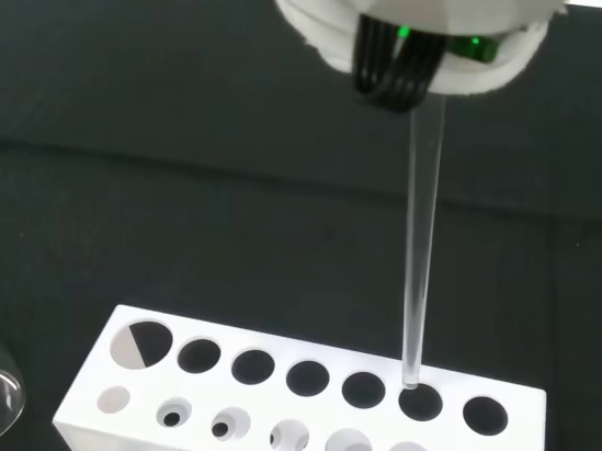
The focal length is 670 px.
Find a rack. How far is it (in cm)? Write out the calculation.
Pixel: (163, 435)
Edges: (55, 415), (545, 415)
Span in the image = 545 - 55 = 490 px
Actual span ≈ 23.5 cm
Depth = focal length * actual span / span in the image = 670 * 23.5 / 490 = 32.1 cm
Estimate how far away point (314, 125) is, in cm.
59.7
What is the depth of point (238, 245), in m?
0.505
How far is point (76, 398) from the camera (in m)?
0.329
